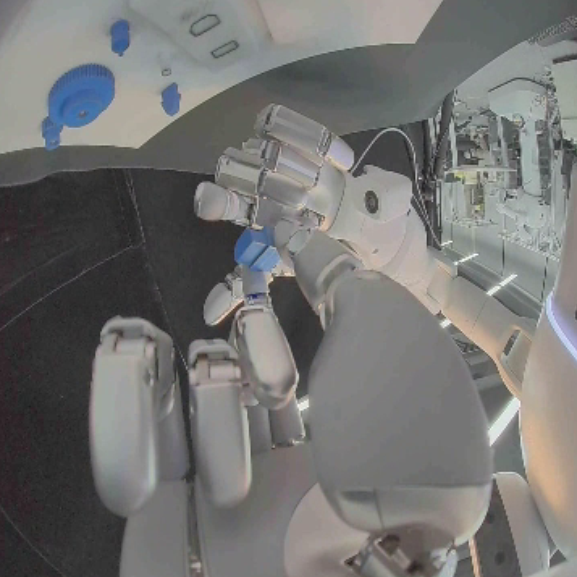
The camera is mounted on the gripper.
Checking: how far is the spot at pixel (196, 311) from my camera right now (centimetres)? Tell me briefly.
In camera coordinates, the spot at pixel (196, 311) has a depth of 96 cm.

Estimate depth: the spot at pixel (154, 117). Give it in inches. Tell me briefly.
Seen from the camera, the spot at pixel (154, 117) lies at a depth of 9 in.

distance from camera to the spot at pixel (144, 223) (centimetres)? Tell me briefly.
Looking through the camera, the spot at pixel (144, 223) is about 80 cm away.

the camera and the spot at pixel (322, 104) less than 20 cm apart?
no

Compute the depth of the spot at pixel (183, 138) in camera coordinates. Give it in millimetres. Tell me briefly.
The estimated depth of the spot at pixel (183, 138) from the camera is 320 mm.

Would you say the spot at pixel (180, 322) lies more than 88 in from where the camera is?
no

